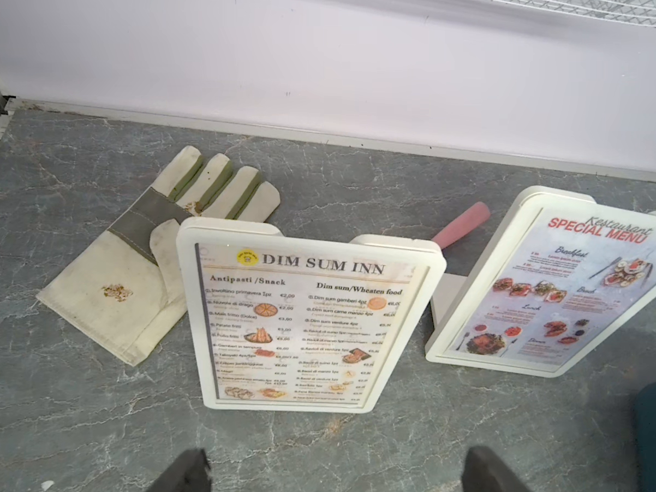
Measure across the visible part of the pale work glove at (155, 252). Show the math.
Real size: about 24.9 cm
Opposite edges: (85, 333), (232, 165)
Size in pixels = sqrt((232 - 85)^2 + (333 - 165)^2) = 223 px
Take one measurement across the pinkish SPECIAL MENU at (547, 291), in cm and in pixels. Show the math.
Real size: about 19.7 cm
Opposite edges: (474, 355), (639, 213)
Size in pixels = sqrt((639 - 474)^2 + (355 - 213)^2) = 218 px
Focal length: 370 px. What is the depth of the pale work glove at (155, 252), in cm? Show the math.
Distance = focal length * real size / size in pixels = 370 * 24.9 / 223 = 41.3 cm
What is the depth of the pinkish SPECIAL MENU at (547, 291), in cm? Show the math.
Distance = focal length * real size / size in pixels = 370 * 19.7 / 218 = 33.4 cm
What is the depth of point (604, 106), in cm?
54.8
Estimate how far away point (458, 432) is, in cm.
39.6
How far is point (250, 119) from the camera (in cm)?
54.4
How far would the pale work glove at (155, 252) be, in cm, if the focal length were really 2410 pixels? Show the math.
Distance = focal length * real size / size in pixels = 2410 * 24.9 / 223 = 269.1 cm
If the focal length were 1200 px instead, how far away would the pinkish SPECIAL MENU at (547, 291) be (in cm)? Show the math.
Distance = focal length * real size / size in pixels = 1200 * 19.7 / 218 = 108.4 cm
